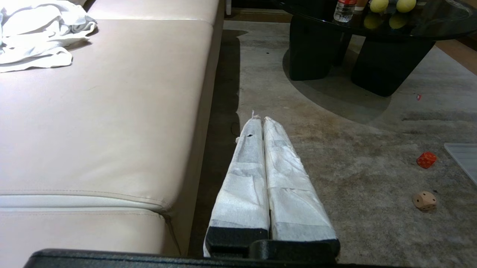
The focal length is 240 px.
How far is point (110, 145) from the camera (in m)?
0.428
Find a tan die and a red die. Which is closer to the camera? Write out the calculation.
Tan die: at (425, 201), depth ≈ 81.8 cm
Red die: at (426, 159), depth ≈ 95.3 cm
Comparison: 81.8 < 95.3
Closer: tan die
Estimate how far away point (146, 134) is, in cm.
45.4
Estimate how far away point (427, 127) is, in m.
1.165
